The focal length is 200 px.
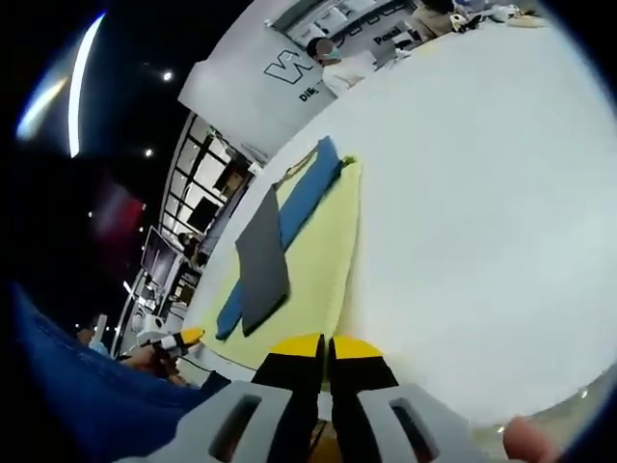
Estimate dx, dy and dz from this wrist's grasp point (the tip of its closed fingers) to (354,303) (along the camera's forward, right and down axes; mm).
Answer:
(5, 12, -13)

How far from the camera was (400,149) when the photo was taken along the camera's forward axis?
196 millimetres

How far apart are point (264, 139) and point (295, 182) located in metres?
2.805

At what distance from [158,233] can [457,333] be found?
115.2cm

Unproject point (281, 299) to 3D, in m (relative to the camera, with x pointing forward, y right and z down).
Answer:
(0.197, -0.040, 0.059)

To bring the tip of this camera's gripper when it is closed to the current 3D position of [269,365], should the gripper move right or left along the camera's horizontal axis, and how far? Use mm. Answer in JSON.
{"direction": "left", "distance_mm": 33}

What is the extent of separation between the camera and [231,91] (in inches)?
82.38

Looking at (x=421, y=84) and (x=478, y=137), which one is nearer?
(x=478, y=137)

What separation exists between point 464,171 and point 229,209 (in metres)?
2.685

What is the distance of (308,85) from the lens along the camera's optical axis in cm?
214.7

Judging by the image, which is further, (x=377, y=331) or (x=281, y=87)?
(x=281, y=87)

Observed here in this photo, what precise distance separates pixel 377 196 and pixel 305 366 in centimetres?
15.6

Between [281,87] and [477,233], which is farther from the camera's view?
[281,87]

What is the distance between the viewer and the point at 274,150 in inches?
111.75

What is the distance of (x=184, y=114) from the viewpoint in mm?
2584

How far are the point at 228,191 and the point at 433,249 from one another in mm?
2965

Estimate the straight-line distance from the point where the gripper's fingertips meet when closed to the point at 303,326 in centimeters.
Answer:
3.7

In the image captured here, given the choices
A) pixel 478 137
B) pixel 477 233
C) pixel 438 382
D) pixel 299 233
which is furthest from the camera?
pixel 299 233

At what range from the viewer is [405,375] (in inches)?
3.10

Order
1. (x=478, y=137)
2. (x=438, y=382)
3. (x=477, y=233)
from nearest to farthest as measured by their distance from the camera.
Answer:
(x=438, y=382) < (x=477, y=233) < (x=478, y=137)

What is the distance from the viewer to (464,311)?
0.076 m

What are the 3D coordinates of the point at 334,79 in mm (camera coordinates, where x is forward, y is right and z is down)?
(1215, 105, -1262)

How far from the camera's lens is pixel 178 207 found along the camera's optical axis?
4.575 metres

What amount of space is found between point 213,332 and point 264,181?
2.242 feet

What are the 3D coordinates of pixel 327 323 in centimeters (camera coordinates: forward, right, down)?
(13.6, 0.5, 5.8)

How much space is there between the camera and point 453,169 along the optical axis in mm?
126

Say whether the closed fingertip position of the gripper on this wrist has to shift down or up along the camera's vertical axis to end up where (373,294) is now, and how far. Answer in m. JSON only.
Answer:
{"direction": "up", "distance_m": 0.021}
